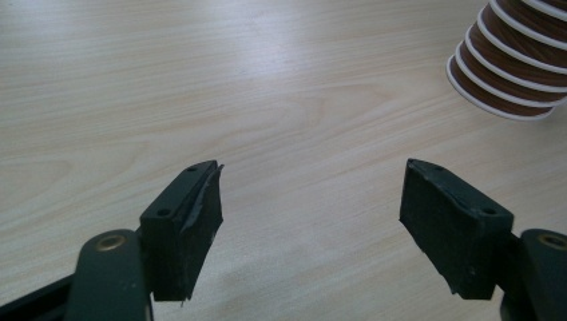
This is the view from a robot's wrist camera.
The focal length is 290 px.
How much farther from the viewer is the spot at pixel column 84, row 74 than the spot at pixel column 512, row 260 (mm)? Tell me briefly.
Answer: 149 millimetres behind.
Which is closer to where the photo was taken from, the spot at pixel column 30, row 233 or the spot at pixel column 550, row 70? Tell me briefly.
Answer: The spot at pixel column 30, row 233 sits closer.
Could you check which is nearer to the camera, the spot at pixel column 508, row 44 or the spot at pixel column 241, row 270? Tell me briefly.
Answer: The spot at pixel column 241, row 270 is nearer.
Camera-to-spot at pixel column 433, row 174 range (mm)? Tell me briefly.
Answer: Its depth is about 88 millimetres.
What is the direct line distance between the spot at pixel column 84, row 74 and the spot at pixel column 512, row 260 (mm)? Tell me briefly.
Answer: About 263 millimetres, straight-line.
